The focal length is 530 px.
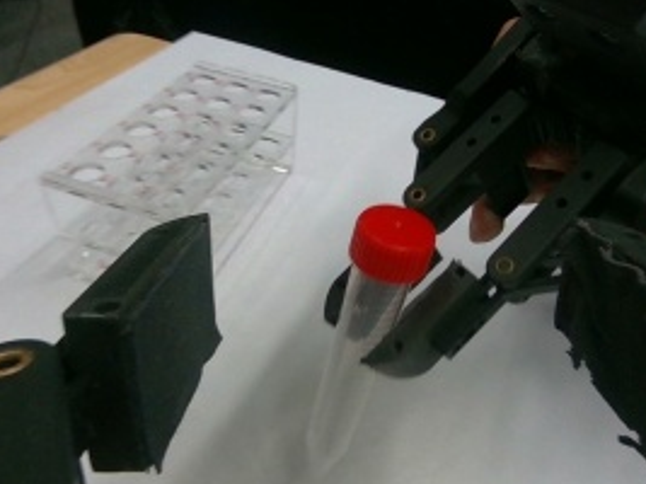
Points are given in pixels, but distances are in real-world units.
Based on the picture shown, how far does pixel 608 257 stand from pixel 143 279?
7.2cm

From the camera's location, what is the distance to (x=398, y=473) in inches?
9.60

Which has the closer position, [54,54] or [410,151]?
[410,151]

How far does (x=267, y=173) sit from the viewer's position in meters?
0.39

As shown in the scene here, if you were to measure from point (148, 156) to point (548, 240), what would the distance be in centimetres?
22.5

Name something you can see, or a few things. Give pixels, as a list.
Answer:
- clear tube (359, 342)

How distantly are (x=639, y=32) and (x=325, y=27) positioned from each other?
106.4 cm

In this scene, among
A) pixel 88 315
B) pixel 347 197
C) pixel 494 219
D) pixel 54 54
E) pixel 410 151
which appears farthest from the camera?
pixel 54 54

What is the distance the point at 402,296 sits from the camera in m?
0.14

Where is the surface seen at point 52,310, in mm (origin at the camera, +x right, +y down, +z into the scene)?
(-152, 39, 298)

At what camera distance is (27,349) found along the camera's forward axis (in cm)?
7.3

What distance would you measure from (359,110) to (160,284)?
0.43m

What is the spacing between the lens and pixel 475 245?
360 millimetres

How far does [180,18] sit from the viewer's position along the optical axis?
1412 millimetres

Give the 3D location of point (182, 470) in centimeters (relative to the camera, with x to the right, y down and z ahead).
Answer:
(-6.3, 10.3, 23.9)

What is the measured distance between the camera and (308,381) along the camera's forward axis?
0.28 metres

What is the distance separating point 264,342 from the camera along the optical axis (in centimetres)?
29.3

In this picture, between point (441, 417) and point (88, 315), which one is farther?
point (441, 417)
